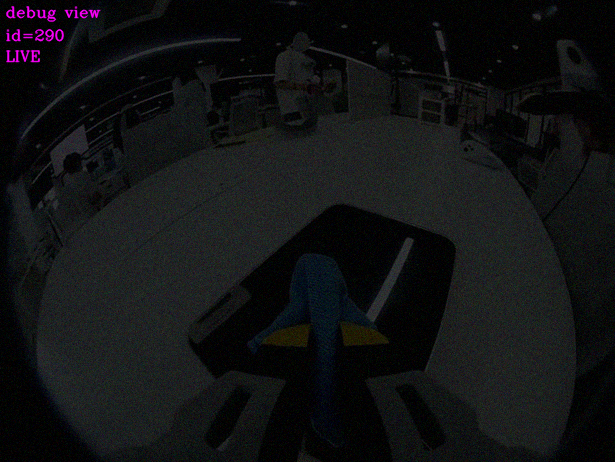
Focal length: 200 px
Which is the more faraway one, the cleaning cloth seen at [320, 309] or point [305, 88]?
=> Point [305, 88] is the more distant one.
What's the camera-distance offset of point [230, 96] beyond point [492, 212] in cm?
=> I'd say 280.4 cm.
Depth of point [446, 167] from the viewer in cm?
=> Approximately 38.2 cm.
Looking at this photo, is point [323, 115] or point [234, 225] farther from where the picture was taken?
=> The more distant is point [323, 115].
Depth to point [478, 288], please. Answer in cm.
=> 14.1 cm, roughly.
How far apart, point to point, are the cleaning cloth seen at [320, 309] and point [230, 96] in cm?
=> Looks like 439.6 cm.
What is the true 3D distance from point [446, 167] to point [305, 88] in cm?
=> Looks like 126.2 cm.
